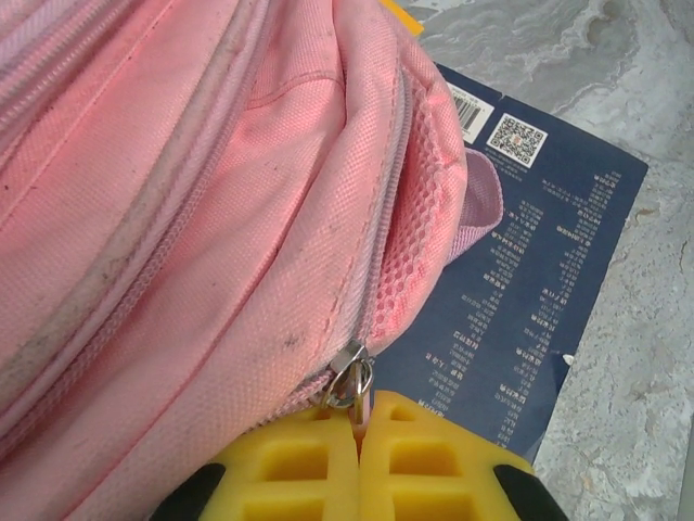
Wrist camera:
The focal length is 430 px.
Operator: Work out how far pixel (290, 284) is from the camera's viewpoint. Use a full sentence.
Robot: Measured from the camera, pixel (290, 284) is 7.6cm away.
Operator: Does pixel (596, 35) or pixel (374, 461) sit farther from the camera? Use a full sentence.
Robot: Between pixel (596, 35) and pixel (374, 461), the greater distance from the camera belongs to pixel (596, 35).
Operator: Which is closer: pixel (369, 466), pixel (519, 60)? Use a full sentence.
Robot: Between pixel (519, 60) and pixel (369, 466), the nearer to the camera turns out to be pixel (369, 466).
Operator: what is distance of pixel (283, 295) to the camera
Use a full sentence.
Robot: The distance between the camera and pixel (283, 295) comes out to 7.5cm.
